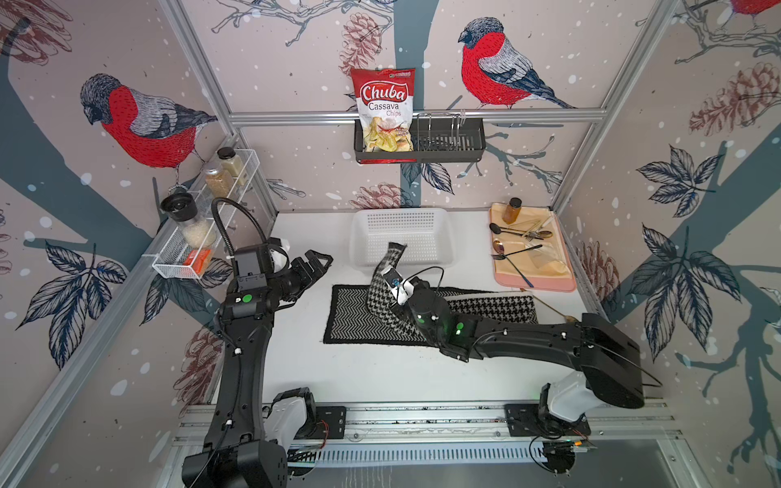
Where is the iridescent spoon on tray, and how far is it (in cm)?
(542, 233), 113.7 cm
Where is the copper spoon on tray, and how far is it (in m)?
(497, 245), 1.089 m
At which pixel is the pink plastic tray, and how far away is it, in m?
(535, 254), 1.079 m
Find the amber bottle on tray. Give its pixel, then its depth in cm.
(511, 213), 114.6 cm
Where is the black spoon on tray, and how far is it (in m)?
(495, 227), 1.153 m
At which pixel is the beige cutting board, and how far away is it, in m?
(533, 244), 1.109 m
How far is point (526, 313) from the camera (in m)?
0.910
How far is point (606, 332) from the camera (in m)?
0.459
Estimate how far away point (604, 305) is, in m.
0.995
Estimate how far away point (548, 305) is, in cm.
95.3
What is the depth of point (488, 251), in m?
1.096
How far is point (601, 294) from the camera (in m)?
1.009
